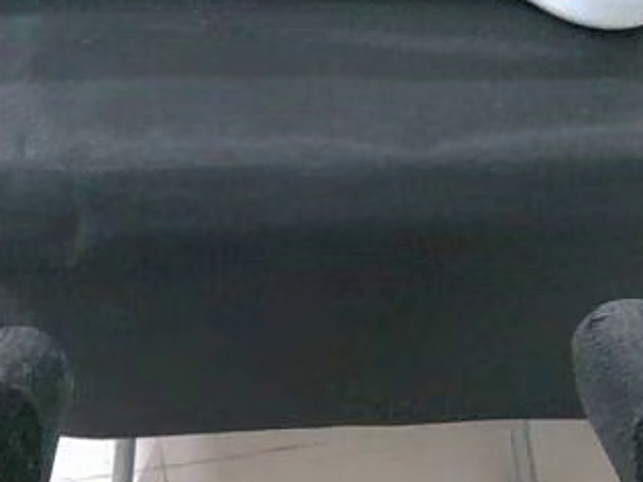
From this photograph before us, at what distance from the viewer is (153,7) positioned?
25.5 cm

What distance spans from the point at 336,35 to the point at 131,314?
107 mm

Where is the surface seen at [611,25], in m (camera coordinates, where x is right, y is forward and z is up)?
(0.094, 0.275, 0.070)

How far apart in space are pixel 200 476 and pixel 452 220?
677mm

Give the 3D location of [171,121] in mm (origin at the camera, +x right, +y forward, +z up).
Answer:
(-42, 231, 34)

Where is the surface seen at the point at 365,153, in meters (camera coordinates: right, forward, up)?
(0.012, 0.235, 0.025)

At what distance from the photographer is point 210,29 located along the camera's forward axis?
0.253 metres

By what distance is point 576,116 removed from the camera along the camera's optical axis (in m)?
0.252

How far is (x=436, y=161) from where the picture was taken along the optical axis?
0.782 ft

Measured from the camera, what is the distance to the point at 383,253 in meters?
0.252

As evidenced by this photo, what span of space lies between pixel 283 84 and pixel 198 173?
39 mm

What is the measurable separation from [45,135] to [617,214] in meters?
0.168

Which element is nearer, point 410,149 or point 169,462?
point 410,149

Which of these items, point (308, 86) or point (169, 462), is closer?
point (308, 86)

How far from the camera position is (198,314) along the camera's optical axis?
258mm

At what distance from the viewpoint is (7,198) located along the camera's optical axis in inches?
8.71

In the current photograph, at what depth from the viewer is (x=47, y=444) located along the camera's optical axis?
91 millimetres

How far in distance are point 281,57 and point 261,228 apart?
5.2 cm

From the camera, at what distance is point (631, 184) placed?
25.0cm

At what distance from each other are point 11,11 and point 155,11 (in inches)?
1.70
